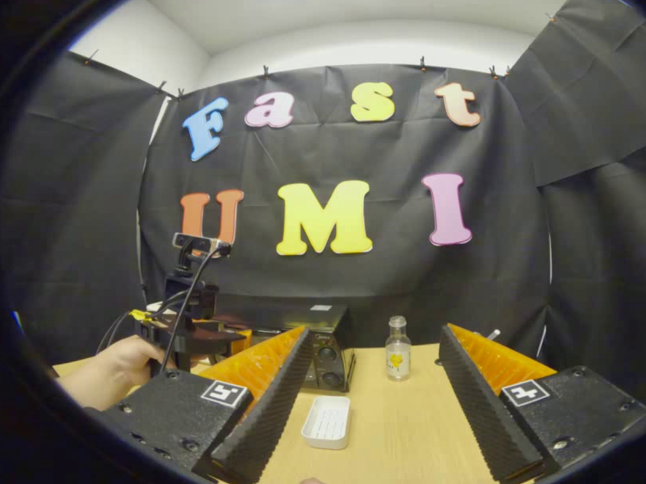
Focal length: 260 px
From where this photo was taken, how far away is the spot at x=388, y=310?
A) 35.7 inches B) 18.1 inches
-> A
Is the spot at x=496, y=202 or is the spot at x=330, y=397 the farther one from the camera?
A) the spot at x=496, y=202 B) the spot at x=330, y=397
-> A
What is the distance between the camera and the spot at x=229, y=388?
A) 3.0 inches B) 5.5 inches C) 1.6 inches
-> A
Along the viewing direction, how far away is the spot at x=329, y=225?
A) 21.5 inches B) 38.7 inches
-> B
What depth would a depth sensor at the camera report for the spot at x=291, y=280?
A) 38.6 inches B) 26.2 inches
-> A
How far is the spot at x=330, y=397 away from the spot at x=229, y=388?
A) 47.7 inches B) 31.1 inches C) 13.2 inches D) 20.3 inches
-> D
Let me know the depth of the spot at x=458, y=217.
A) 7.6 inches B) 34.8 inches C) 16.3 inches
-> B
